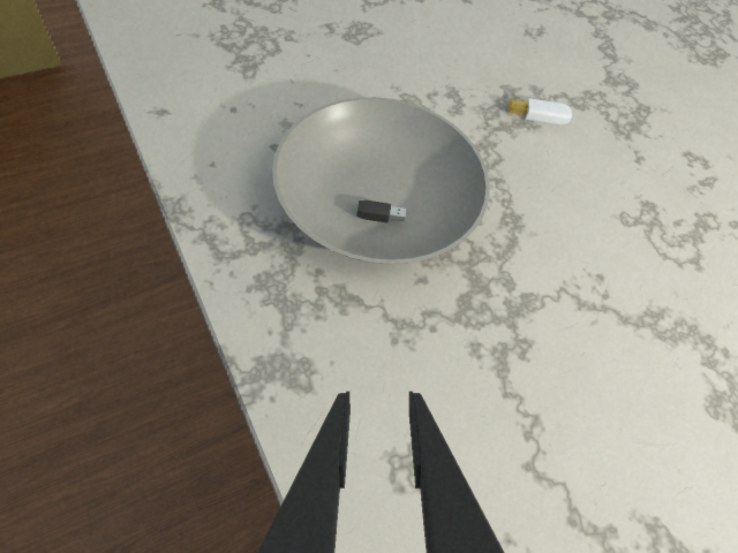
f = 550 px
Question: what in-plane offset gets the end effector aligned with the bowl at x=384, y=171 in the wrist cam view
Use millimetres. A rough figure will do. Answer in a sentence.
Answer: The offset is 5mm to the right and 11mm up.

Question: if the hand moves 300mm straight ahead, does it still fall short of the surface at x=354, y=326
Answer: no

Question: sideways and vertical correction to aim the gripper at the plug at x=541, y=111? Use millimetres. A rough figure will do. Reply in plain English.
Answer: 145mm to the right and 52mm up to line up with the plug at x=541, y=111.

